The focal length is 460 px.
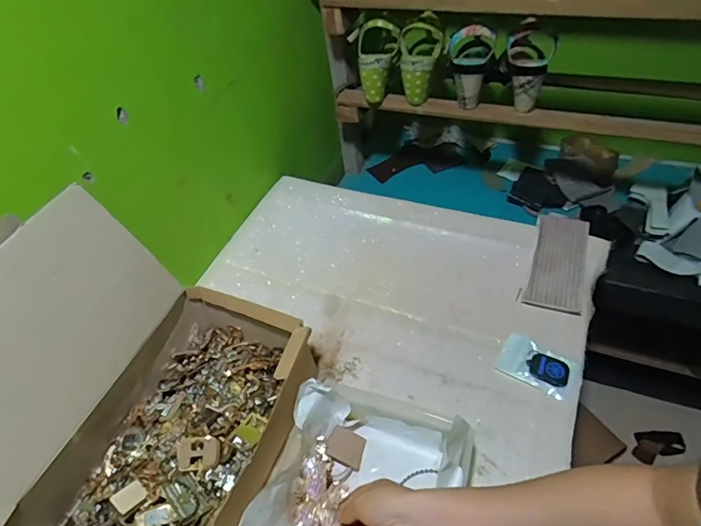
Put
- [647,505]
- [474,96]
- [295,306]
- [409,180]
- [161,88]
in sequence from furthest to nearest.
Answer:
1. [409,180]
2. [474,96]
3. [295,306]
4. [161,88]
5. [647,505]

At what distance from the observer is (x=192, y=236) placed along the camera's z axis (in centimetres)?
75.9

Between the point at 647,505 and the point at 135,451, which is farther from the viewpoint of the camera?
the point at 135,451

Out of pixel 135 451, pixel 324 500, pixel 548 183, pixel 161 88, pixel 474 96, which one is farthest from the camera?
pixel 548 183

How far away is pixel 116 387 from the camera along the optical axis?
565 mm

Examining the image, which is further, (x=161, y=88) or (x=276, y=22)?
(x=276, y=22)

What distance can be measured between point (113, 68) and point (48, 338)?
332mm

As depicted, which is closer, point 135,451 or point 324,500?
point 324,500

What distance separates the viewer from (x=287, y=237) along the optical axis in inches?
32.48

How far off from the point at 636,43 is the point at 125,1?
863mm

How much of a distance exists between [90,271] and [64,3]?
0.292 metres

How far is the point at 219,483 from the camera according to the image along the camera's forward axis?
1.717ft

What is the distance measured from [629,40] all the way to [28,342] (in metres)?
1.067

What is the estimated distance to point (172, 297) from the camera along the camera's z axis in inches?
24.37

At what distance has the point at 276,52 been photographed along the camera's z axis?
2.924 feet

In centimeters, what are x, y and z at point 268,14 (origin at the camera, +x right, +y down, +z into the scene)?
(-14.8, -44.6, 83.1)

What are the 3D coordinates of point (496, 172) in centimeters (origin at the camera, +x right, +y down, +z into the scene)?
(33.7, -20.8, 106.6)

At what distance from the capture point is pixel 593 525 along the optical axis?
351 millimetres

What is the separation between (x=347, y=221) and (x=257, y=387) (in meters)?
0.353

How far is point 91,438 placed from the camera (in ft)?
1.815

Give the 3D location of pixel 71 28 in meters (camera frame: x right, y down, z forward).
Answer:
(-0.307, -0.257, 0.508)

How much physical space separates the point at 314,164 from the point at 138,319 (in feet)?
2.034

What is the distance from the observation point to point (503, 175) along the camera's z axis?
1061mm
